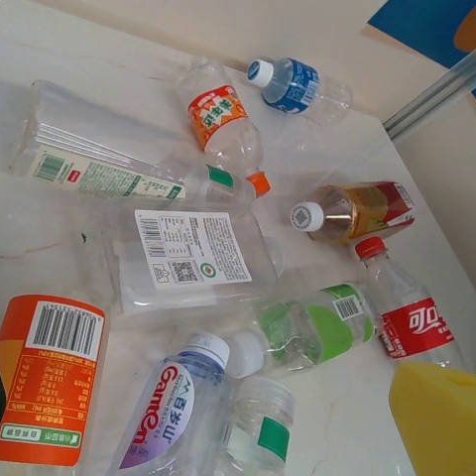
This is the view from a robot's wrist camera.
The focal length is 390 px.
Prompt: Gripper-to-green-tagged bottle seen at x=263, y=427 alignment offset, please. (in mm) A rough figure will do. Tell me briefly.
Response: Translate 44 mm to the right and 142 mm down.

Prompt: If I wanted my jaws lined up with the white label, how far would I slide sideways? (in mm) A rough figure will do. Tell me briefly.
Response: 6 mm to the left or so.

Prompt: whats the distance gripper tips -> the red-labelled bottle seen at x=402, y=317
(in mm) A rough figure will do. Tell me briefly.
Response: 365 mm from the fingertips.

Prompt: The orange-labelled bottle seen at x=45, y=381 is on the left or the right of the end effector? Tell me briefly.
Response: For the orange-labelled bottle seen at x=45, y=381, it's left.

Prompt: Which way should I jog the tool to line it up with the Ganten bottle seen at x=170, y=407, left or right? Tell me briefly.
Response: Going by the photo, left.

Prompt: Based on the wrist camera, what up or down move of the end effector aligns it with the Ganten bottle seen at x=170, y=407? (in mm) A rough figure will do. Tell me briefly.
Response: Around 107 mm down, I think.

Prompt: Should the end effector go left or right so it's aligned with the green bottle seen at x=307, y=328? Tell me briefly.
Response: I'm going with right.

